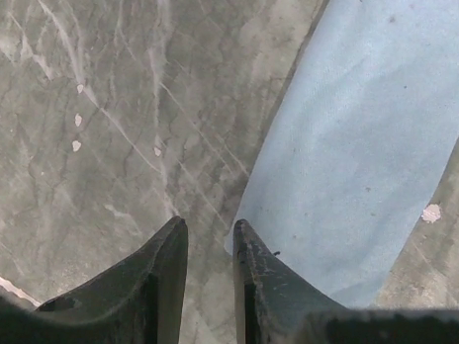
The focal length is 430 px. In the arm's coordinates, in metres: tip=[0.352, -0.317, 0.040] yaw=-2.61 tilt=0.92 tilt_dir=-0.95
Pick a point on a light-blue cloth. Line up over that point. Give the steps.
Light-blue cloth: at (404, 47)
Going straight down, the gripper lands at: (218, 219)
Error right in the image ~ 0.072 m
Error up in the image ~ 0.067 m
Image right, in the arm's axes = (cos(yaw), sin(yaw)) = (cos(-2.61), sin(-2.61)) = (-0.862, -0.507)
Image up, in the arm's axes = (-sin(yaw), cos(yaw)) = (0.507, -0.862)
Move = error right * image right + error up * image up = 0.072 * (-0.862, -0.507) + 0.067 * (0.507, -0.862) = (-0.028, -0.094) m
Target = tip + move = (0.352, -0.317) + (-0.028, -0.094) = (0.324, -0.411) m
Length of the move = sqrt((-0.028)**2 + (-0.094)**2) = 0.098 m
Lined up to begin with (within 0.02 m)? 0.098 >= 0.02, so no
